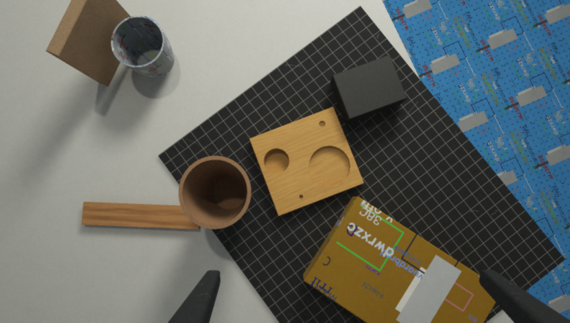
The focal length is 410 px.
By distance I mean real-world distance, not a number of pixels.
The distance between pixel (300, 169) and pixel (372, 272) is 13.0 centimetres.
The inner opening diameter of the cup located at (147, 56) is 5.1 centimetres.
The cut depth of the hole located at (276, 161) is 1.1 centimetres.
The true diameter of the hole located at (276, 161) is 2.8 centimetres.
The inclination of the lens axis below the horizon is 85 degrees.
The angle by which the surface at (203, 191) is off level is 82 degrees.
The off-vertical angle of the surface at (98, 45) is 0 degrees.
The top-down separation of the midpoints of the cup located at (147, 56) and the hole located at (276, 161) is 18.5 centimetres.
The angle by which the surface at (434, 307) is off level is 0 degrees.
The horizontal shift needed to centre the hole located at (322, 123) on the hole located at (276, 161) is 6.5 centimetres.
